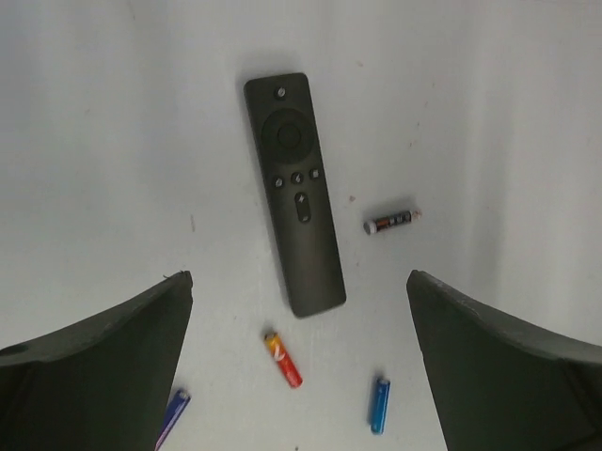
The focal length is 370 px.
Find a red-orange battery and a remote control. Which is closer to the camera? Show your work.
Red-orange battery: pixel (280, 356), depth ≈ 24.3 cm
Remote control: pixel (278, 101), depth ≈ 21.2 cm
Comparison: 21.2 < 24.3
Closer: remote control
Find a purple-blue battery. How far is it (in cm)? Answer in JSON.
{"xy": [383, 385], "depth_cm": 27.8}
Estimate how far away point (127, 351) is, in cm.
9.3
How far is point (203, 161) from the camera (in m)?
0.215
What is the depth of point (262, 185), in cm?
22.9
